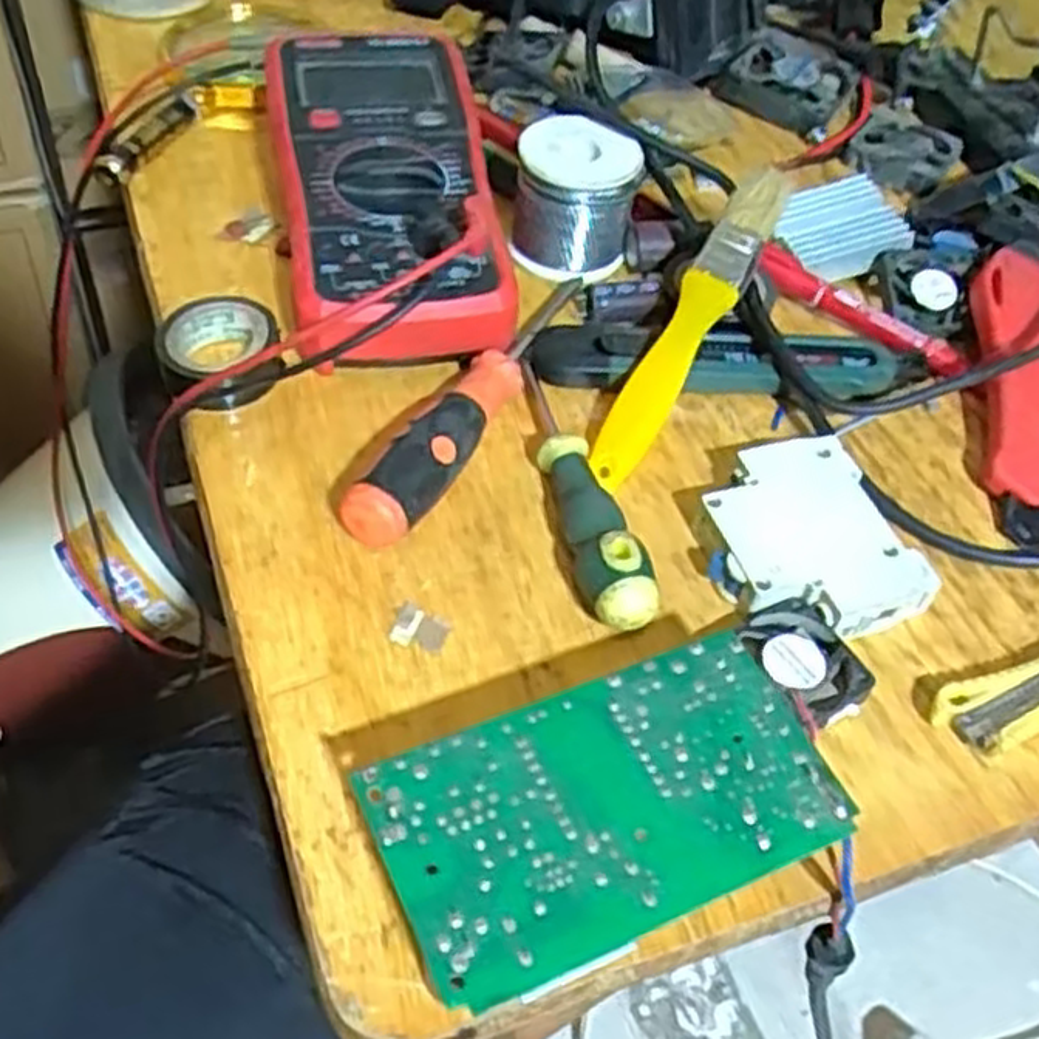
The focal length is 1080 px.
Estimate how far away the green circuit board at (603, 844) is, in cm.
30.1
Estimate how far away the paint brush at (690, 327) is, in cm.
43.4
